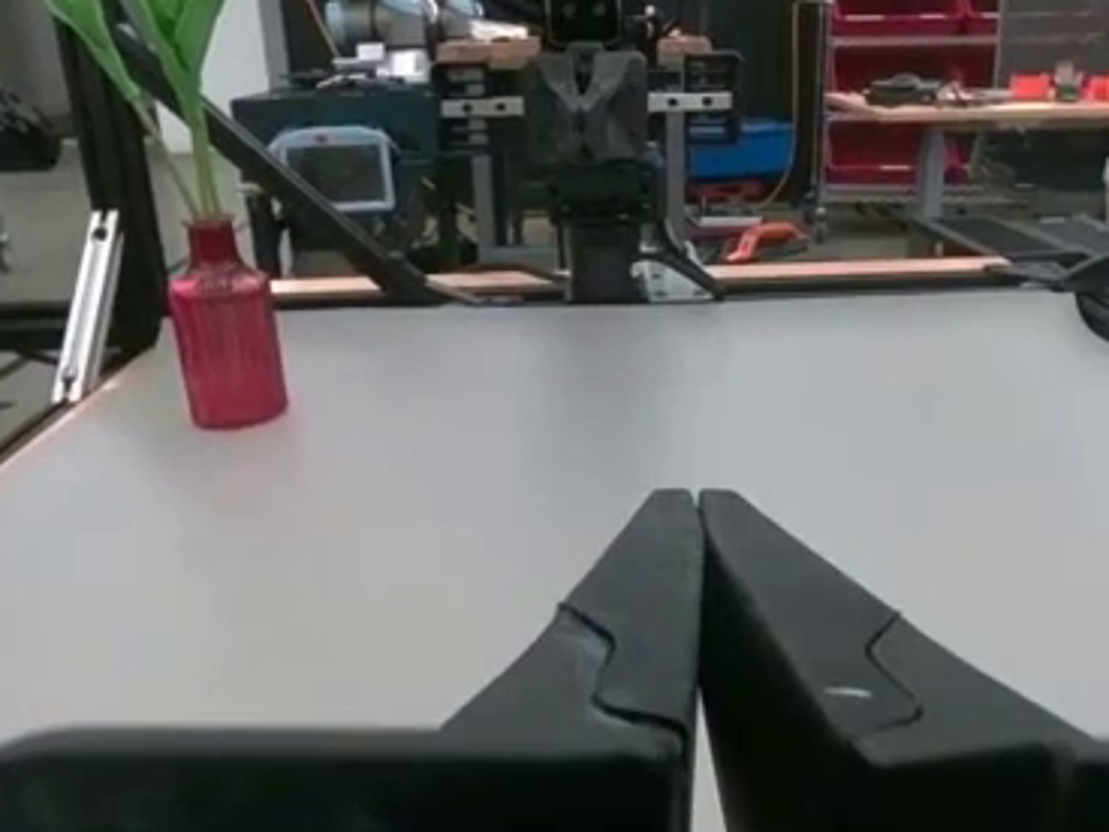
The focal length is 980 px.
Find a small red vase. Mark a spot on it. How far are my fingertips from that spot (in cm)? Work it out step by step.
Where the fingertips would meet: pixel (705, 525), depth ≈ 10.9 cm
Small red vase: pixel (221, 290), depth ≈ 57.2 cm
Forward = object depth - fingertip depth = 57.2 - 10.9 = 46.3 cm
Right of the fingertips ≈ -24.0 cm
Down from the fingertips ≈ -5.9 cm
Total distance = √(forward² + right² + down²) = √(46.3² + (-24.0)² + (-5.9)²) = 52.5 cm
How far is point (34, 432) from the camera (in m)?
0.60
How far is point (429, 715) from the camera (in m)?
0.35
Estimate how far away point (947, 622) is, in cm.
38.8
